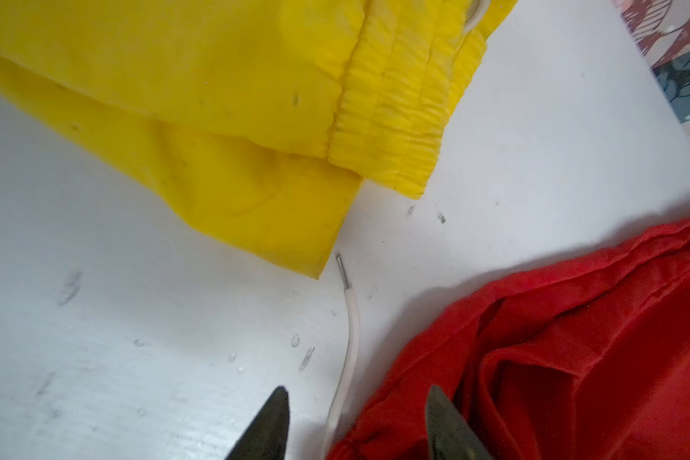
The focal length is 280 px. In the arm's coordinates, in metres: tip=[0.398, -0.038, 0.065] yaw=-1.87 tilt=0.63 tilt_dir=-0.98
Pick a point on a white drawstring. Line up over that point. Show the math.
White drawstring: pixel (353, 325)
Where the gripper would land: (310, 349)
Offset right in the image ≈ 0.025 m
Offset up in the image ≈ 0.009 m
Image right, in the arm's axes = (cos(yaw), sin(yaw)) = (cos(-1.87), sin(-1.87)) = (-0.295, -0.956)
Image up, in the arm's axes = (-sin(yaw), cos(yaw)) = (0.956, -0.295)
Move = offset right × image right + offset up × image up = 0.025 × (-0.295, -0.956) + 0.009 × (0.956, -0.295) = (0.001, -0.027) m
Goal = tip + move = (0.398, -0.038) + (0.001, -0.027) = (0.399, -0.065) m
Length of the move = √(0.001² + (-0.027)²) = 0.027 m
Lined up to begin with (within 0.02 m)? 0.027 ≥ 0.02, so no
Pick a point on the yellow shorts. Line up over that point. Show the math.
Yellow shorts: pixel (218, 107)
Where the gripper would land: (310, 349)
Offset right in the image ≈ -0.041 m
Offset up in the image ≈ 0.094 m
Image right, in the arm's axes = (cos(yaw), sin(yaw)) = (cos(-1.87), sin(-1.87)) = (-0.295, -0.956)
Image up, in the arm's axes = (-sin(yaw), cos(yaw)) = (0.956, -0.295)
Move = offset right × image right + offset up × image up = -0.041 × (-0.295, -0.956) + 0.094 × (0.956, -0.295) = (0.102, 0.011) m
Goal = tip + move = (0.398, -0.038) + (0.102, 0.011) = (0.500, -0.027) m
Length of the move = √(0.102² + 0.011²) = 0.103 m
Lined up to begin with (within 0.02 m)? 0.103 ≥ 0.02, so no
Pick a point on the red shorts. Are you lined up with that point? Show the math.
Red shorts: pixel (581, 363)
Where the gripper would land: (310, 349)
Offset right in the image ≈ 0.167 m
Offset up in the image ≈ -0.022 m
Image right, in the arm's axes = (cos(yaw), sin(yaw)) = (cos(-1.87), sin(-1.87)) = (-0.295, -0.956)
Image up, in the arm's axes = (-sin(yaw), cos(yaw)) = (0.956, -0.295)
Move = offset right × image right + offset up × image up = 0.167 × (-0.295, -0.956) + (-0.022) × (0.956, -0.295) = (-0.070, -0.153) m
Goal = tip + move = (0.398, -0.038) + (-0.070, -0.153) = (0.328, -0.191) m
Length of the move = √((-0.070)² + (-0.153)²) = 0.168 m
Lined up (within 0.02 m)? 0.168 ≥ 0.02, so no
